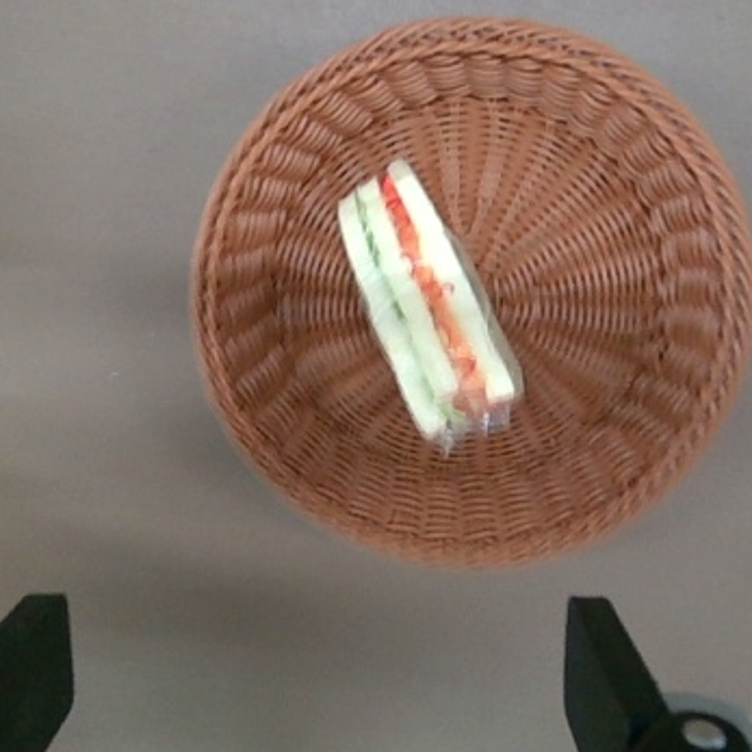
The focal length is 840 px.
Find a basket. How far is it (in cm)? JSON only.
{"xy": [640, 241], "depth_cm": 46.7}
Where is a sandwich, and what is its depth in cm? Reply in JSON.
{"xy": [430, 306], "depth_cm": 39.5}
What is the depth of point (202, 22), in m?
0.47
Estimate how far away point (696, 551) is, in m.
0.52
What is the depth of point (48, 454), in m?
0.54
